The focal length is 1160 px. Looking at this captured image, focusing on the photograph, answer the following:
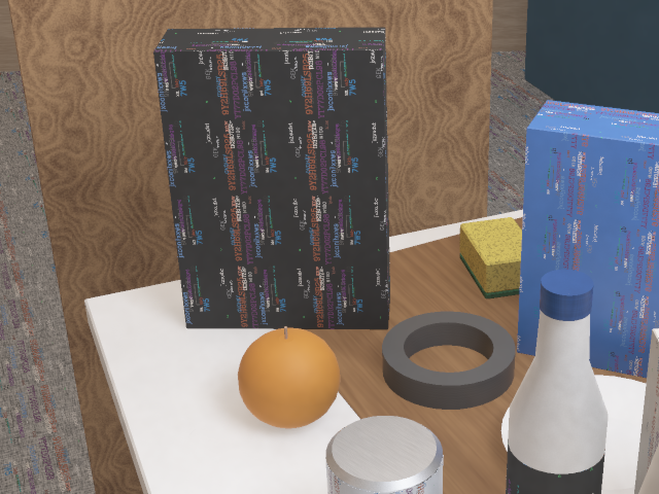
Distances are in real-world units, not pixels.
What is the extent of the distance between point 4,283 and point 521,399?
1872mm

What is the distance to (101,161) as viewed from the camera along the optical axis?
1.275 m

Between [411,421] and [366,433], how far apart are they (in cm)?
3.2

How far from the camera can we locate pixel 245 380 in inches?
35.62

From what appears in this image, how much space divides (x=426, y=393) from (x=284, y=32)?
0.320 metres

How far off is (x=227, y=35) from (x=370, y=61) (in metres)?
0.126

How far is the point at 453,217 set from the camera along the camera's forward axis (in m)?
1.465

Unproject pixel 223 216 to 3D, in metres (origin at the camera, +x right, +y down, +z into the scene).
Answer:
(-0.091, -0.026, 1.008)

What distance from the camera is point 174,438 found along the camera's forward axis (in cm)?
92.7

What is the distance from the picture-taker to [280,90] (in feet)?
3.107

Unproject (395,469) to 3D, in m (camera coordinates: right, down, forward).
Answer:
(0.041, 0.137, 0.712)

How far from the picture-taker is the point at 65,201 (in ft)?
4.205

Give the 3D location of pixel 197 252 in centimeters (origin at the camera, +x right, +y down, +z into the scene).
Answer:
(-11.6, 0.5, 102.7)

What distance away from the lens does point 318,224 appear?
39.54 inches

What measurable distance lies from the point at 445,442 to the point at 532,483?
0.205 m

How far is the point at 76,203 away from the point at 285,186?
1.255ft

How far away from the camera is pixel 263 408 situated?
89.9 cm

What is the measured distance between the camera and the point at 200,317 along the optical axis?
3.477 ft
